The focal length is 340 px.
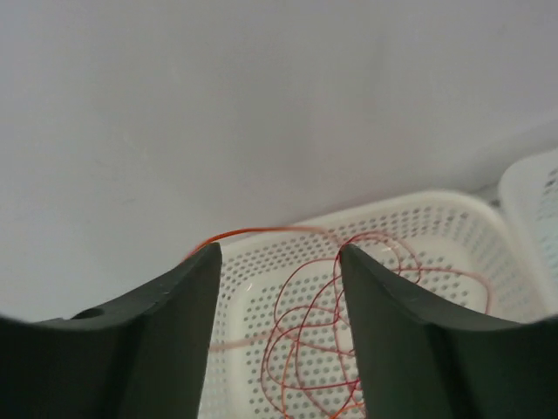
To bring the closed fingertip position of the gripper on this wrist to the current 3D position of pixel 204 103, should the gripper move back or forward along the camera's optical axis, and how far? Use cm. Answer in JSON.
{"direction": "forward", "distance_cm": 7.5}

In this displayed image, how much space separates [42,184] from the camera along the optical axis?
0.827ft

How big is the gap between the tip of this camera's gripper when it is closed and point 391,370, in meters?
0.077

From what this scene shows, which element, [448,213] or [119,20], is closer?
[119,20]

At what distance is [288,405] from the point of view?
384 mm

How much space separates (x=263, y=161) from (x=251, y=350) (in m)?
0.257

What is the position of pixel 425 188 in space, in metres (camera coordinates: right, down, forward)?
(0.160, -0.027, 0.383)

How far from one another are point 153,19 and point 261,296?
0.351 meters

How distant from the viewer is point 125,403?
66 millimetres

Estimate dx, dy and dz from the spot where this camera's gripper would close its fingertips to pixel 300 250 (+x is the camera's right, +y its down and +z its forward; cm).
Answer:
(2.2, 3.1, 26.8)

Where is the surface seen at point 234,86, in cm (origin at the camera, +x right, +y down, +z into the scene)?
(-3.1, -8.0, 21.9)

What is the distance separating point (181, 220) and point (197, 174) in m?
0.071

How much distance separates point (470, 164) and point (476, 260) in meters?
0.104

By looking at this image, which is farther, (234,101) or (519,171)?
(519,171)

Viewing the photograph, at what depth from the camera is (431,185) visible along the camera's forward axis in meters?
0.383

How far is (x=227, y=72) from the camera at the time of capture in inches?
8.21

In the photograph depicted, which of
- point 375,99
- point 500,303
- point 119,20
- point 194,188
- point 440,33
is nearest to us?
point 119,20

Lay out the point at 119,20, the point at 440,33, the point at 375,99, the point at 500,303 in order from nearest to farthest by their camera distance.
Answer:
1. the point at 119,20
2. the point at 440,33
3. the point at 375,99
4. the point at 500,303

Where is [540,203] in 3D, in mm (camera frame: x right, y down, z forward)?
(257, -8, 336)

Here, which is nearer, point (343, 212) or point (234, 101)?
point (234, 101)

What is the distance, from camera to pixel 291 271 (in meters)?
0.445

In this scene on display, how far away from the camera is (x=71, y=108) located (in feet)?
0.673

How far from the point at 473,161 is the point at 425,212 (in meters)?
0.076

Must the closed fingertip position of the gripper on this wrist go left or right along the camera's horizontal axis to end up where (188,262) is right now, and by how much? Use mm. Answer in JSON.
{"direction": "left", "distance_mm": 31}

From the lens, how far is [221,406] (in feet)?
1.255

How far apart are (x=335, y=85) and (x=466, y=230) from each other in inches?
8.75

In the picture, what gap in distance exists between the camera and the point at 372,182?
1.164 ft
